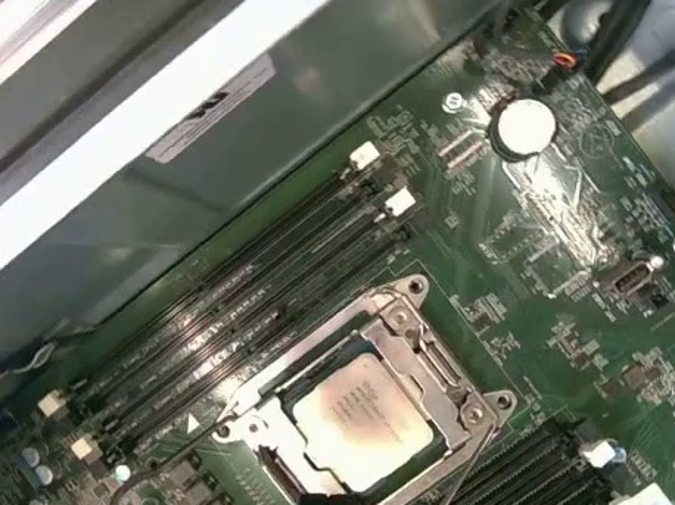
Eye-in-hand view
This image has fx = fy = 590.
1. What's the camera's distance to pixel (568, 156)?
22.7 centimeters
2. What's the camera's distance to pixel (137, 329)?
22.5 centimeters
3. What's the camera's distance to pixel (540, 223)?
22.7 centimeters
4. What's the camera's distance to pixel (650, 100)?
24.2 centimeters
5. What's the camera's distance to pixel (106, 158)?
7.6 centimeters
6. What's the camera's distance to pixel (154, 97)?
7.6 centimeters
